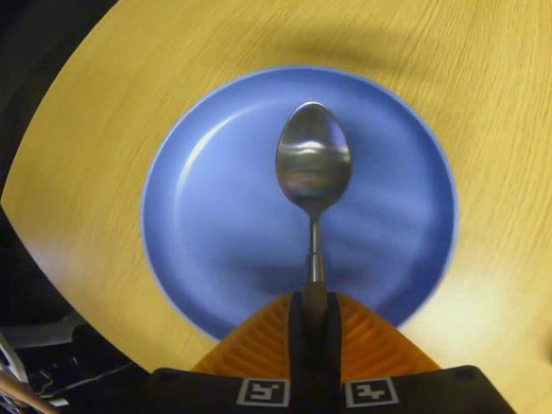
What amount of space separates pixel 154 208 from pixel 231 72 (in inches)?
5.81

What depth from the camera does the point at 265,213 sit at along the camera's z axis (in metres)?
0.21

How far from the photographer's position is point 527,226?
15.9cm

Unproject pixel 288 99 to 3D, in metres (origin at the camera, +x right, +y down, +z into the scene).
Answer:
(0.008, -0.088, 0.209)

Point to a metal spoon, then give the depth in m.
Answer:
[313, 161], 0.161 m

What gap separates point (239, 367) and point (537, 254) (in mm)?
201

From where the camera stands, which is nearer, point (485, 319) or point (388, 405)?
point (388, 405)

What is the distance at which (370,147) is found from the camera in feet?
0.63

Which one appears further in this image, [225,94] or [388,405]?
[225,94]

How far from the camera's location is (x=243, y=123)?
220mm

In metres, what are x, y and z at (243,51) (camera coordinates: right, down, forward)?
(-0.034, -0.160, 0.248)

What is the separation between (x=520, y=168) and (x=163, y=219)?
26.3 centimetres

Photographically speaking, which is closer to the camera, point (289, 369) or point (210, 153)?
point (289, 369)

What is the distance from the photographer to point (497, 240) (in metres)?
0.17

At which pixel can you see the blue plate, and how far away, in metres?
[217, 222], 0.221 metres

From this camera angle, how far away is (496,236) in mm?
167

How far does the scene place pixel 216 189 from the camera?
223 mm

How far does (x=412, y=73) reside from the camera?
0.20 metres

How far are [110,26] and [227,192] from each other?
1.267 feet
